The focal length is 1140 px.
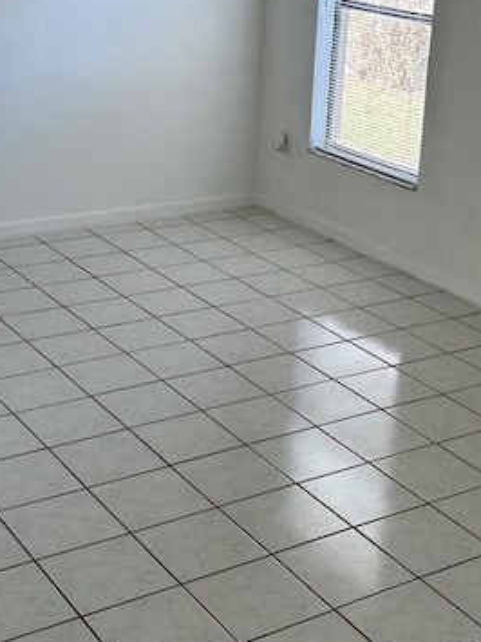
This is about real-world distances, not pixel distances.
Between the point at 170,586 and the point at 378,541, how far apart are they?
1.83 feet

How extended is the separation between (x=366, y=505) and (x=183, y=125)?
2861 mm

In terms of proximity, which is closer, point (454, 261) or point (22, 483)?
point (22, 483)

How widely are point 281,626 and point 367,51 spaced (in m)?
3.05

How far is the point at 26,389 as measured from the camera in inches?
143

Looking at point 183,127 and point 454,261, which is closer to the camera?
point 454,261

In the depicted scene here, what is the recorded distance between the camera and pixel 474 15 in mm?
4294

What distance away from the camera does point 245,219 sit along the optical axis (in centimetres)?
557

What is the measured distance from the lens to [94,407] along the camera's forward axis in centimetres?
354

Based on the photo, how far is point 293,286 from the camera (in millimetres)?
4683

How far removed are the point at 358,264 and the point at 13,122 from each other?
1646mm

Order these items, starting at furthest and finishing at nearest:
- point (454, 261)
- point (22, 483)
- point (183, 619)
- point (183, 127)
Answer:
point (183, 127), point (454, 261), point (22, 483), point (183, 619)

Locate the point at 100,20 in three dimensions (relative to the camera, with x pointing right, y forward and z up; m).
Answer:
(-0.63, 5.05, 1.35)

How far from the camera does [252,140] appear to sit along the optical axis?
571cm

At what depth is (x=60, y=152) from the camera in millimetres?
5163

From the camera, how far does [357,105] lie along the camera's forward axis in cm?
508

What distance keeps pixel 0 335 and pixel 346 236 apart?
5.96ft

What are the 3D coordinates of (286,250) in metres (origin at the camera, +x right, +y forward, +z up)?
(0.21, 5.13, 0.32)

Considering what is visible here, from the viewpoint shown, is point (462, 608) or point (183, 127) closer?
point (462, 608)

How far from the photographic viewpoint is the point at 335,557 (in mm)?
2826

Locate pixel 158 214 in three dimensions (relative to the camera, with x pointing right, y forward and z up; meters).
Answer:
(-0.40, 5.51, 0.52)

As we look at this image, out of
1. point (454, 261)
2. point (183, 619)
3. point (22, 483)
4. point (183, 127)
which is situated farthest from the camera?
point (183, 127)

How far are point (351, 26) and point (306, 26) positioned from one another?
0.28m
